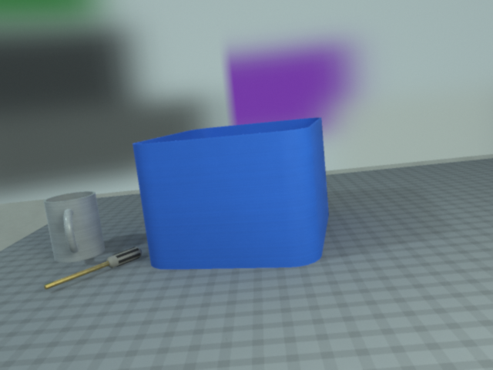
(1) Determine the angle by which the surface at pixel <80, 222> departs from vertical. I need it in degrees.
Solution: 0 degrees
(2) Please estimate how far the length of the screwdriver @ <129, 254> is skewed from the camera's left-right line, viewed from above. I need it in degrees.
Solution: 49 degrees
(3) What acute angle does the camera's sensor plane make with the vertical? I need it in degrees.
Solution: 10 degrees
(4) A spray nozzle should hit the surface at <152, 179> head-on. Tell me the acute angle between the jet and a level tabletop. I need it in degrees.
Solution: 0 degrees
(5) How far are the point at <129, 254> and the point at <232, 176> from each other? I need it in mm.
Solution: 183 mm
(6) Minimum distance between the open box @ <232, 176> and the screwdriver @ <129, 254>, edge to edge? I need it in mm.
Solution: 18 mm
